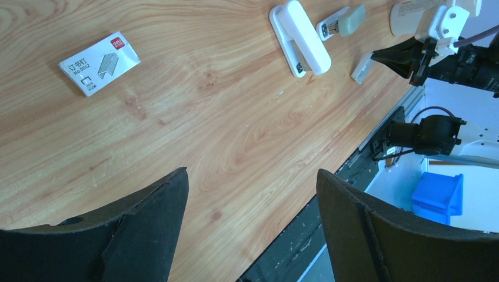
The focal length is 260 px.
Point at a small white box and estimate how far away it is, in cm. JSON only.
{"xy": [105, 61], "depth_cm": 20.8}
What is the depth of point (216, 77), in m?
0.303
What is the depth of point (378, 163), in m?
0.648
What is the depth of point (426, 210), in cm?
85.0
